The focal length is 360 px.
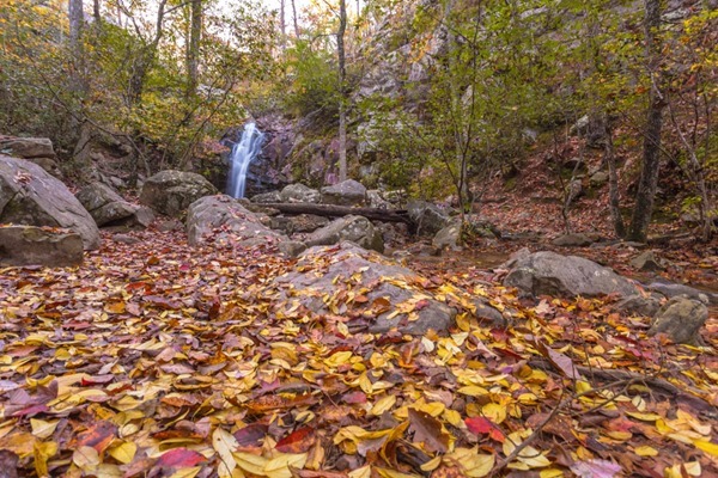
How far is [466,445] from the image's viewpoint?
128cm

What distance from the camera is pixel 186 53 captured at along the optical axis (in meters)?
10.5

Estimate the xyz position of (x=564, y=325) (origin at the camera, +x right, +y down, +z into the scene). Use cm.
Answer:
(152, 64, 265)

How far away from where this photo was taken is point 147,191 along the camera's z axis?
29.7ft

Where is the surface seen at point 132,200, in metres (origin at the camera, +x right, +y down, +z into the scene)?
(-6.36, -1.09, 10.03)

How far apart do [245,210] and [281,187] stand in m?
10.8

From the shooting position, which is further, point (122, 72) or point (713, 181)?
point (122, 72)

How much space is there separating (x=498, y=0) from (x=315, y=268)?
5.01 meters

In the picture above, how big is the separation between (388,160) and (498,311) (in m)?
8.83

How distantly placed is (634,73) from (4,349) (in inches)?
321

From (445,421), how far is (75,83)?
12.2 metres

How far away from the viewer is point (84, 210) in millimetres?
5812

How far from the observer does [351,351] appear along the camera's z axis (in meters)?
1.97

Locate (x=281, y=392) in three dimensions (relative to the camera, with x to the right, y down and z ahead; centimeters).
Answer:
(-33, 67, 155)

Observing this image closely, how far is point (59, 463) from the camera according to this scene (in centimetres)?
108

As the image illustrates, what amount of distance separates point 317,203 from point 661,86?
7.53 meters

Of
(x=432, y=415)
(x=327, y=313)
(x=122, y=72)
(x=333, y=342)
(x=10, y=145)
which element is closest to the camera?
(x=432, y=415)

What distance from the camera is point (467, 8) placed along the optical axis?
750 cm

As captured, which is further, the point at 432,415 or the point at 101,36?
the point at 101,36

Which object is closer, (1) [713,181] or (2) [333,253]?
(2) [333,253]

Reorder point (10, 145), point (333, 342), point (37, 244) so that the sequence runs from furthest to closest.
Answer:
1. point (10, 145)
2. point (37, 244)
3. point (333, 342)

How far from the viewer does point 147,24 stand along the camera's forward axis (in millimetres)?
9938

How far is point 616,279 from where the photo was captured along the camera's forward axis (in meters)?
3.57
